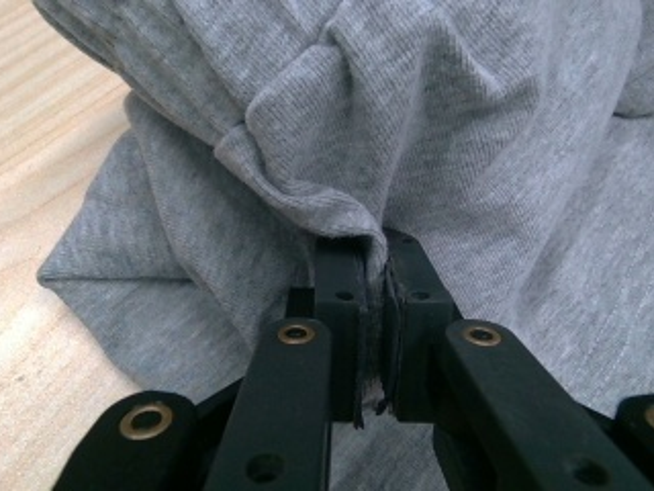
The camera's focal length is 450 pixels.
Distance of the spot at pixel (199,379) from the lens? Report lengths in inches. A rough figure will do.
It's roughly 4 inches from the lens.
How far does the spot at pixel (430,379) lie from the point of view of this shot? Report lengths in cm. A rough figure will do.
I'd estimate 7 centimetres.
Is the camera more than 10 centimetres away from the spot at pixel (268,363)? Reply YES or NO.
NO
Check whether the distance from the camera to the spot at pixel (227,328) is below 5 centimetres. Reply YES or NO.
NO
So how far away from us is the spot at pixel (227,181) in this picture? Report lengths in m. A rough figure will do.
Maybe 0.09 metres.
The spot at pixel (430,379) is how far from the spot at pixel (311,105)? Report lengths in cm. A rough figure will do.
Looks like 5 centimetres.
